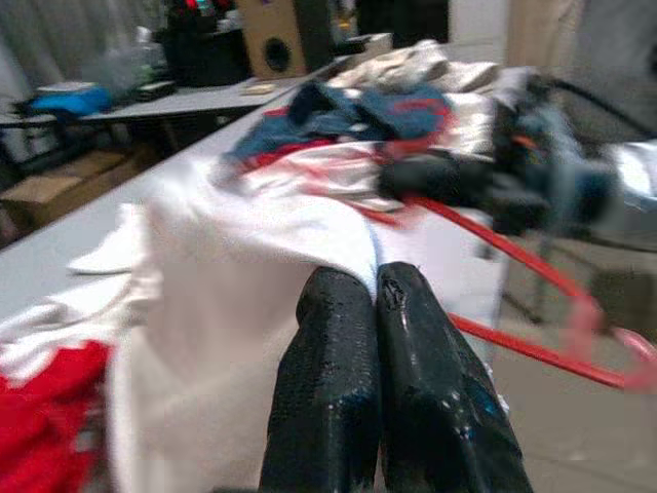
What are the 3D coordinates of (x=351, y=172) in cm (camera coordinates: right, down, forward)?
(2.7, -9.8, 53.8)

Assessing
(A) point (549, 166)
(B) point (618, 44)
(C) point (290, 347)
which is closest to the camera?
(C) point (290, 347)

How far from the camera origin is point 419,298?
0.246 feet

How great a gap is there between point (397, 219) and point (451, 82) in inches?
21.02

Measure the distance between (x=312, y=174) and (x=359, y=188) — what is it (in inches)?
2.80

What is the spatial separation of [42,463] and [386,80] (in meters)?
0.83

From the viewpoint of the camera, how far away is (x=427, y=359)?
2.43 inches

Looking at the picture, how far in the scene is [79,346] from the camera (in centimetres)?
37.2

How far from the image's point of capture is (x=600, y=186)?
24.9 centimetres

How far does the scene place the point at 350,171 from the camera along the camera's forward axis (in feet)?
1.77

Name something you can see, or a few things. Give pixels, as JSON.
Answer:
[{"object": "hanger", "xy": [513, 252]}]

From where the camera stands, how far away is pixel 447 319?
0.07 meters

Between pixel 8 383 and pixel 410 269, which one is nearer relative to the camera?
pixel 410 269

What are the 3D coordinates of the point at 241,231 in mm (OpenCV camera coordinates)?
(-23, -4, 108)

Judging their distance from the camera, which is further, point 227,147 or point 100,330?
point 227,147

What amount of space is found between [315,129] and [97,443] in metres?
0.51

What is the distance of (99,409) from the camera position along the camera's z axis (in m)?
0.30

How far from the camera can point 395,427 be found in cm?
6.1
